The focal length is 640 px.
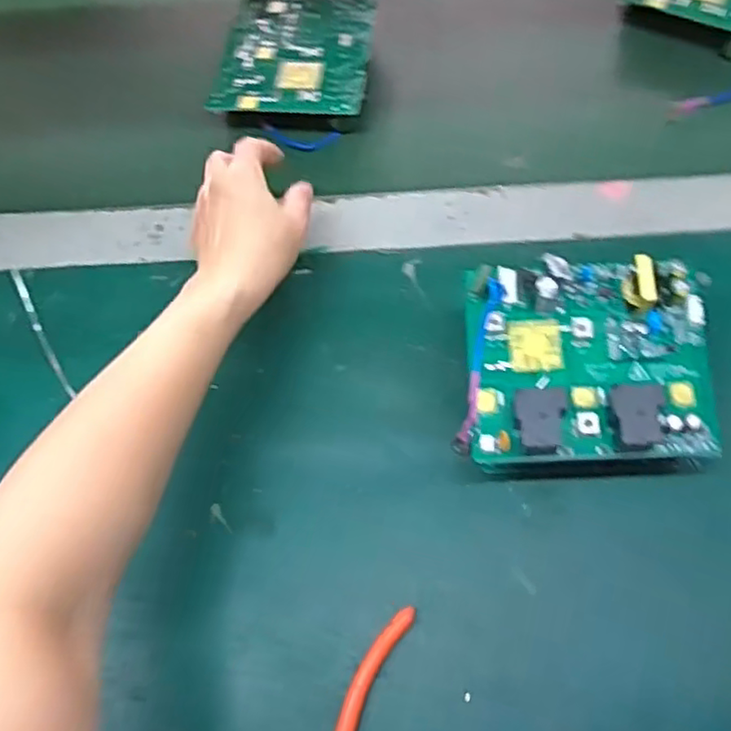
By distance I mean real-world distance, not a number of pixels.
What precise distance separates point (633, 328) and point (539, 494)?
109mm

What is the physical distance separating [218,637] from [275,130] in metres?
0.369

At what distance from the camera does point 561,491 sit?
36.5 centimetres

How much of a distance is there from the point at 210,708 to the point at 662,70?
1.867ft

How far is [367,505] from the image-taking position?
37.9 cm

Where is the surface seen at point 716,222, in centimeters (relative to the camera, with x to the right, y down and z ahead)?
(24.5, -9.9, 43.3)

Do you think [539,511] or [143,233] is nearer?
[539,511]

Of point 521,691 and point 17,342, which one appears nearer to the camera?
point 521,691

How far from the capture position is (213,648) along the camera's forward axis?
1.188 ft

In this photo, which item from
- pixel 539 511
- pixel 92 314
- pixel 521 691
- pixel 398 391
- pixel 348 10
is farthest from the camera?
pixel 348 10

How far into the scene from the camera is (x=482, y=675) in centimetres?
32.6

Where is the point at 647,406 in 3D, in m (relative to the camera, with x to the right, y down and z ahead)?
(0.144, 0.021, 0.312)

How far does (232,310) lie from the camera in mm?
362

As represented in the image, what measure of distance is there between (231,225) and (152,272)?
0.390ft

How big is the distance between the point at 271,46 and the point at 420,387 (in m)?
0.307

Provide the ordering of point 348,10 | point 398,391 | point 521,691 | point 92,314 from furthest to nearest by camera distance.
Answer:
point 348,10, point 92,314, point 398,391, point 521,691

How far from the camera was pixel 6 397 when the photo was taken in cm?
45.3

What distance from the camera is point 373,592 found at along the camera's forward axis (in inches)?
13.94

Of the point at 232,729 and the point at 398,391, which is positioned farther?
the point at 398,391

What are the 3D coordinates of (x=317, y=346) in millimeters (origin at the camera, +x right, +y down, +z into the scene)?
(-30, -10, 435)

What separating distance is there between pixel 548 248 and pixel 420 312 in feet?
0.340

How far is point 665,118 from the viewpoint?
517 millimetres

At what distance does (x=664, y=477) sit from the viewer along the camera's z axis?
0.365m
